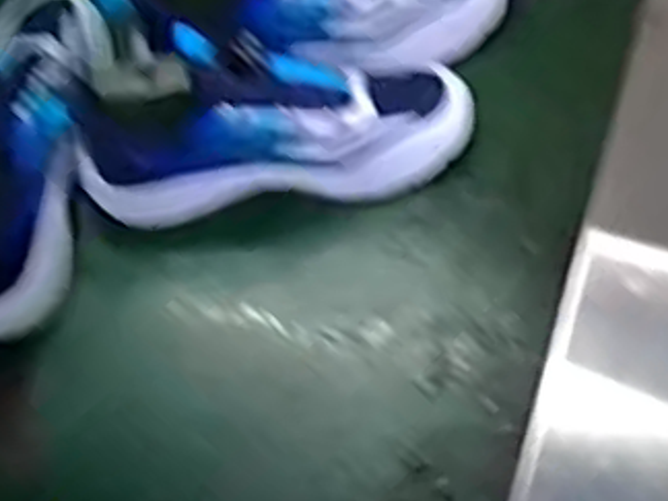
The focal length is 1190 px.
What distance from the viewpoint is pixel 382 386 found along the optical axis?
0.77 metres

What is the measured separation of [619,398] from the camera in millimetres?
729

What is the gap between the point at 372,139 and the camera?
794mm

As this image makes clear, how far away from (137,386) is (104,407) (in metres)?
0.03

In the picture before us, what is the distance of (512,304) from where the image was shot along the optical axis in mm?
782

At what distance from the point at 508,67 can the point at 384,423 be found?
0.28m

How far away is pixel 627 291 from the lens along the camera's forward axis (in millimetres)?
741

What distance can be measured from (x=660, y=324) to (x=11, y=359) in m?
0.43

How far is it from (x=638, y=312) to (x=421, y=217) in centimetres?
16.0

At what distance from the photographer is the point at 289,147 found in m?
0.79

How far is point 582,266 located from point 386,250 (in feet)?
0.45

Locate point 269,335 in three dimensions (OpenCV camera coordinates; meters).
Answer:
(-0.043, 0.056, 0.794)

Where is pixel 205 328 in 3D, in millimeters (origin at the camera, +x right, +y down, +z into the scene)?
(-86, 52, 806)

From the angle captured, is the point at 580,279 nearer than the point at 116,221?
Yes

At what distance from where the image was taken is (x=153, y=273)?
2.717 feet

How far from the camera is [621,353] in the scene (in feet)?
2.42

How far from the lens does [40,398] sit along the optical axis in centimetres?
80.3

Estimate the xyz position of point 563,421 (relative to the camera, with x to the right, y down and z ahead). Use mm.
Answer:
(139, 103, 721)

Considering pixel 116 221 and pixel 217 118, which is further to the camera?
pixel 116 221

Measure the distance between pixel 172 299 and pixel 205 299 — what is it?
0.02 meters

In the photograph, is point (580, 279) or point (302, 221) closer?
point (580, 279)
